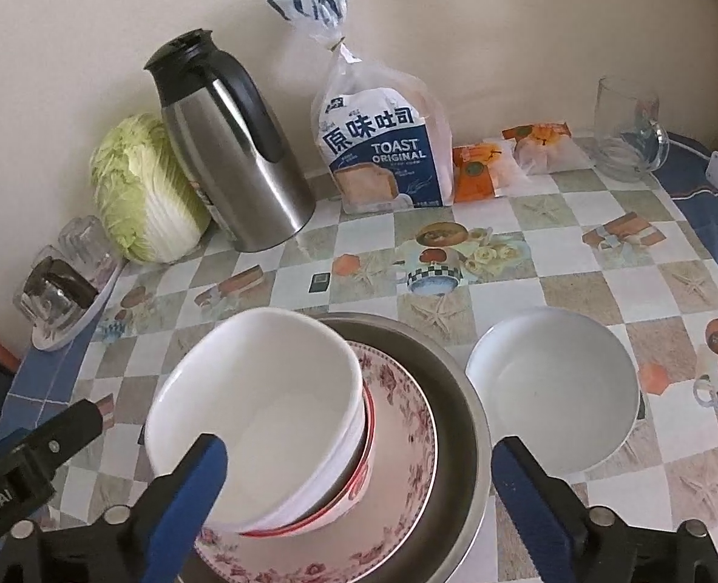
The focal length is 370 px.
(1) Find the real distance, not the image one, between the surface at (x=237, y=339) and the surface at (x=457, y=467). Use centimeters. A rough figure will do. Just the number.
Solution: 14
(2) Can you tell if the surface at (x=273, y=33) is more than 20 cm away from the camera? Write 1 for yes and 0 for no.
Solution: 1
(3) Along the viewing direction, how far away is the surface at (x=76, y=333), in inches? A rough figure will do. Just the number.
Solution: 19
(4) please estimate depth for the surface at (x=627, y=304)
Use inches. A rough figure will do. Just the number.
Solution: 11
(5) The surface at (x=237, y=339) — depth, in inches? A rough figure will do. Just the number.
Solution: 8
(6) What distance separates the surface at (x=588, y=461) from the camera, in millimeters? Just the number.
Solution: 168
